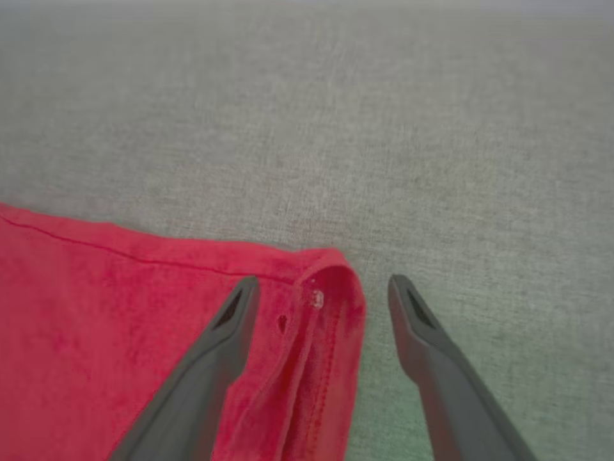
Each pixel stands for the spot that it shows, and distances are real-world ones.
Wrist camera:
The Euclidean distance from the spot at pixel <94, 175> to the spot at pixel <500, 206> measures 21.0 cm.
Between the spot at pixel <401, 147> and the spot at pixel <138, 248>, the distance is 13.7 cm.
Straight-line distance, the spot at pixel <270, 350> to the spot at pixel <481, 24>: 22.7 cm.
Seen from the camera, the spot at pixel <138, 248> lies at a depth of 15.1 cm.
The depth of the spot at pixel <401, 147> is 16.1 cm.
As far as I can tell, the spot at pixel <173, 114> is 19.0 cm from the camera.
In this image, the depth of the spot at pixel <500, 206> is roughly 14.2 cm.
